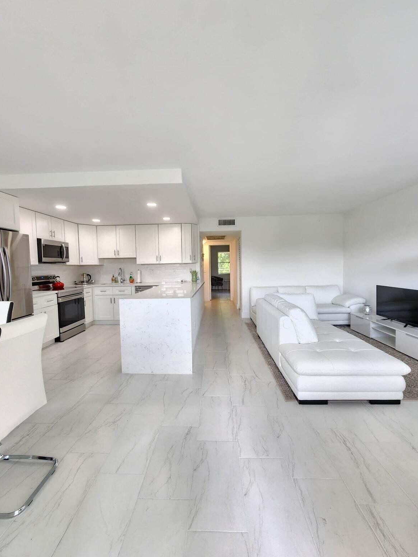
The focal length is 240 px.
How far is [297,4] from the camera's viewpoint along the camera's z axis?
109cm

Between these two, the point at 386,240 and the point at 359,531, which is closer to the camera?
the point at 359,531

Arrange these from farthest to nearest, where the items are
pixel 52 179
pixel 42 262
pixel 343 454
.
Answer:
pixel 42 262, pixel 52 179, pixel 343 454

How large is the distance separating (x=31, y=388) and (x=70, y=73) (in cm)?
190

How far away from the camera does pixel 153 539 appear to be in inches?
45.3

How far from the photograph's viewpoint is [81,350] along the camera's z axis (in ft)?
12.9

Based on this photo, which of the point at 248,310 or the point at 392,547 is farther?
the point at 248,310

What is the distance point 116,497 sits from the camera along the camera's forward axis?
136cm

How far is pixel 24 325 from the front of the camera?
1.41m

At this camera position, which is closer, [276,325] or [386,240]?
[276,325]

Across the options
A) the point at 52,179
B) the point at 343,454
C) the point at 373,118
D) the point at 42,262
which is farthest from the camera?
the point at 42,262

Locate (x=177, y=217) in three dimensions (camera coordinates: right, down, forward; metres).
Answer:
(-0.64, -1.24, 4.99)

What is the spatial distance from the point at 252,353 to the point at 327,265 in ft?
12.1

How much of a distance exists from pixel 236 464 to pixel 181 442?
0.44m

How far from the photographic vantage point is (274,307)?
3344 mm

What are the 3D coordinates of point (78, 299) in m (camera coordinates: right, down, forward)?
(-2.65, 0.43, 4.91)

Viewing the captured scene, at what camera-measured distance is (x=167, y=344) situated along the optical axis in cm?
301

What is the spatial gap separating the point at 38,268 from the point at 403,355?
614 cm

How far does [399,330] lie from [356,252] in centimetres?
242

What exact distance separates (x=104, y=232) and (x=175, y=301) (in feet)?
11.9

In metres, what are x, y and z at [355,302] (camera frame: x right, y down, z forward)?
(2.98, 0.49, 4.99)

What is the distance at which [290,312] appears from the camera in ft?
9.07

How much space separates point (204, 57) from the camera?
133 centimetres
